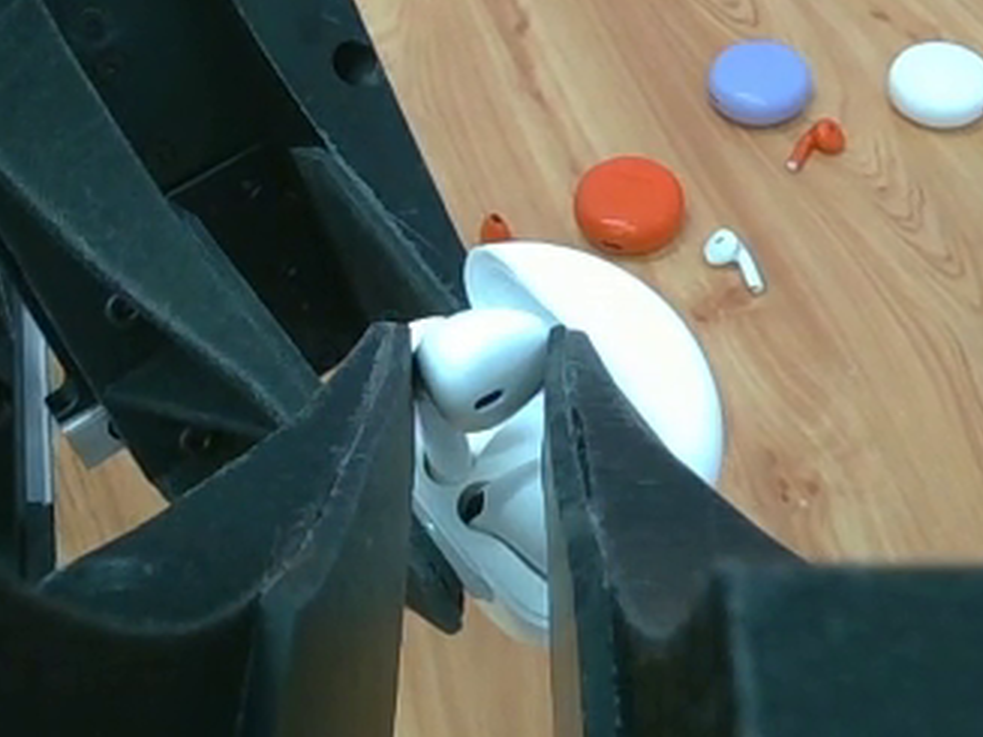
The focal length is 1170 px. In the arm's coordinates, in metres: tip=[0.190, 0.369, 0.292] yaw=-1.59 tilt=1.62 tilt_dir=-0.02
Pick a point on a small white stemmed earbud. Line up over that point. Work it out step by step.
Small white stemmed earbud: pixel (476, 356)
Going straight down, the gripper lands at: (481, 360)
Gap right in the image ≈ 0.000 m
Gap up in the image ≈ -0.006 m
Image right, in the arm's axes = (cos(yaw), sin(yaw)) = (cos(-1.59), sin(-1.59)) = (-0.019, -1.000)
Image up, in the arm's axes = (-sin(yaw), cos(yaw)) = (1.000, -0.019)
Move = gap right · image right + gap up · image up = 0.000 · (-0.019, -1.000) + (-0.006) · (1.000, -0.019) = (-0.006, 0.000) m
Goal = tip + move = (0.190, 0.369) + (-0.006, 0.000) = (0.184, 0.369) m
Length of the move = √((-0.006)² + 0.000²) = 0.006 m
Lined up before moving (within 0.02 m)? 0.006 < 0.02, so yes
